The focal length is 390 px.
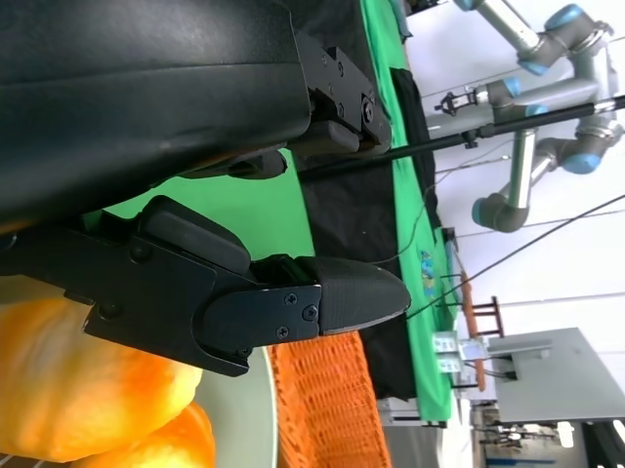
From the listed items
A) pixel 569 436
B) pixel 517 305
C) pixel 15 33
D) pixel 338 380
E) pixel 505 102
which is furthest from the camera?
pixel 569 436

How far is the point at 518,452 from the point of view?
4673 mm

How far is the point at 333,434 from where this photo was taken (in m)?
0.448

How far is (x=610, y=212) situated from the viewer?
5.986ft

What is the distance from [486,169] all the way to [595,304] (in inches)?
33.49

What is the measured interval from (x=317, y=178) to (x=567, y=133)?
1.265 m

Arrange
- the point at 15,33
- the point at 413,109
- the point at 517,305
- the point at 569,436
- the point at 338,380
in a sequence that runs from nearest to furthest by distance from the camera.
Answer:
the point at 15,33 → the point at 338,380 → the point at 413,109 → the point at 517,305 → the point at 569,436

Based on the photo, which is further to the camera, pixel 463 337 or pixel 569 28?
pixel 569 28

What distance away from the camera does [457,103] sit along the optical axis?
54.13 inches

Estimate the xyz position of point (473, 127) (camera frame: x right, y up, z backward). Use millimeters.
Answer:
(650, 457, -1601)

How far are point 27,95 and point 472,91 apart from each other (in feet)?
4.979

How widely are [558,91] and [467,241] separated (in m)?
0.880

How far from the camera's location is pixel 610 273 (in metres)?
1.819

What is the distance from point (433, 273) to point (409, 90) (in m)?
0.564

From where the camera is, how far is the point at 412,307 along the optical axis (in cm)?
92.9

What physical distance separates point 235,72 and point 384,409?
1.081m

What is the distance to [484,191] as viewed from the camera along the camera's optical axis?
6.374 feet

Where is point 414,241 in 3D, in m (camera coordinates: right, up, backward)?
(0.235, -0.015, -0.943)

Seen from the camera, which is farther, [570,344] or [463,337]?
[570,344]

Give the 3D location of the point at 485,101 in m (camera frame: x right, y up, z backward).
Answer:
(0.594, 0.476, -1.347)

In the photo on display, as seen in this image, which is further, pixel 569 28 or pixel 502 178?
pixel 502 178

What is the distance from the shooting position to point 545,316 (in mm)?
1954

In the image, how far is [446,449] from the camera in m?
1.057
